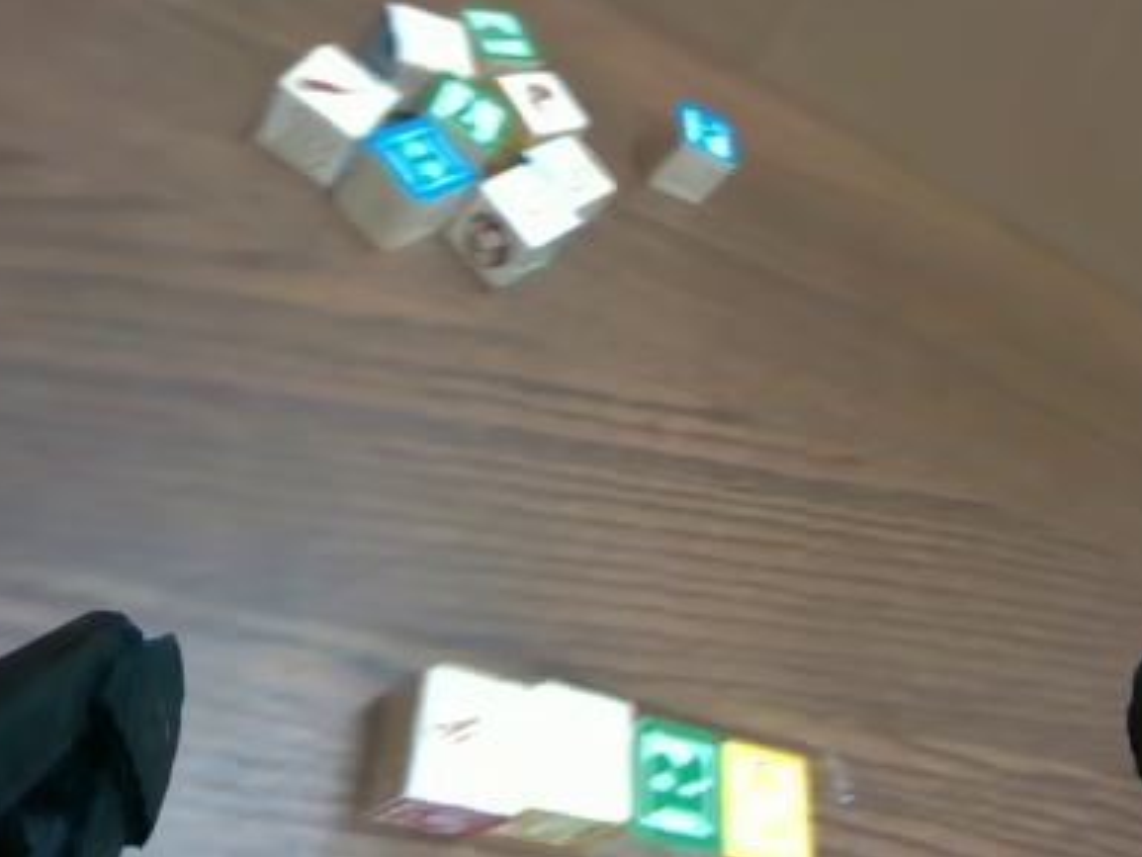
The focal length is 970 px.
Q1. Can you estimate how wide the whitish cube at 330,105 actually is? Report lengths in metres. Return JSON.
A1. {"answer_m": 0.031}

